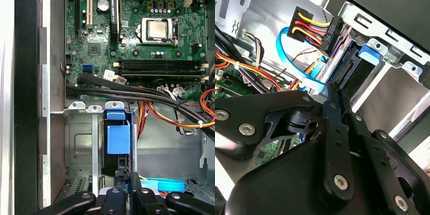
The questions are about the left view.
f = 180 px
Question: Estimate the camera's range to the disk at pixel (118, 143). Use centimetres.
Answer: About 15.9 centimetres.

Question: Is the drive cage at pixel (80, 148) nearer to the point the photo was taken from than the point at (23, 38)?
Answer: No.

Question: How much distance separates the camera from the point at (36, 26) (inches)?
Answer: About 5.8 inches.

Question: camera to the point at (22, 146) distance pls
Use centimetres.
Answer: About 14.5 centimetres.

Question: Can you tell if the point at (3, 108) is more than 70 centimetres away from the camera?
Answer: No.

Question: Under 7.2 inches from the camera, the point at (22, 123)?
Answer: Yes.

